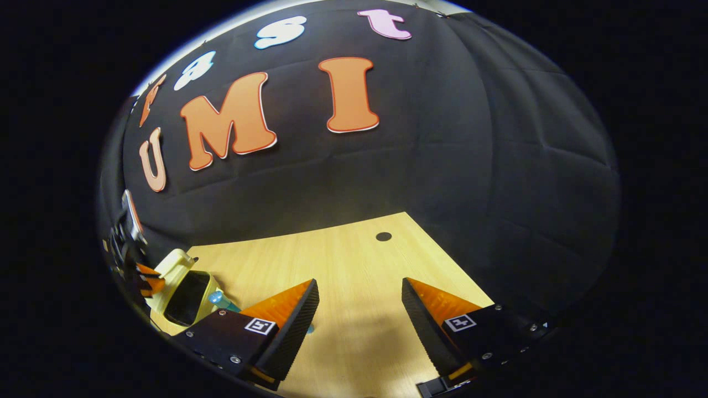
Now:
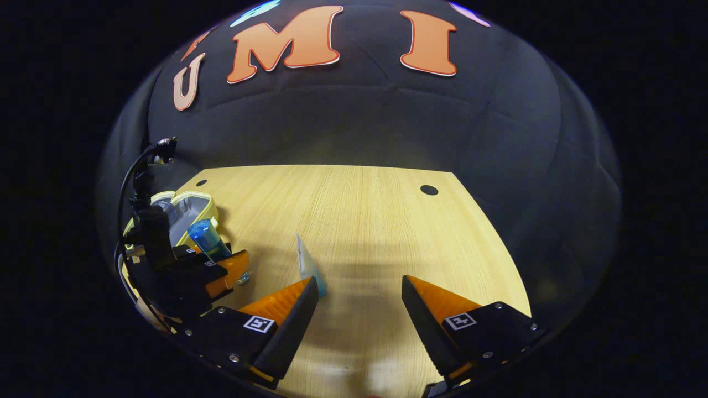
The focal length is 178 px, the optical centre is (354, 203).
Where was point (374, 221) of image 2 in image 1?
[341, 276]
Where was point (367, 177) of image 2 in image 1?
[330, 238]
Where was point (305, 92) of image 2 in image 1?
[258, 176]
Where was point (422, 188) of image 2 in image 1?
[377, 236]
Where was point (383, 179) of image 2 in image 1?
[343, 237]
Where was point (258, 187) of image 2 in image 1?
[243, 261]
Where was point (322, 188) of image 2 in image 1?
[295, 256]
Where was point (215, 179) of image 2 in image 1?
[206, 256]
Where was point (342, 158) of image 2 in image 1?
[306, 225]
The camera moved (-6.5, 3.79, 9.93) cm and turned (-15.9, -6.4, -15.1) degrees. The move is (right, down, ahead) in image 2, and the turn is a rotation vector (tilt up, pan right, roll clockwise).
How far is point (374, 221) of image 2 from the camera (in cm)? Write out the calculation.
Match in image 1: (341, 276)
Lens distortion: too large to triangulate
Depth ≈ 37.2 cm
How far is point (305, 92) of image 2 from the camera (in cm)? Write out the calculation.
Match in image 1: (258, 176)
Lens distortion: too large to triangulate
Depth ≈ 38.5 cm
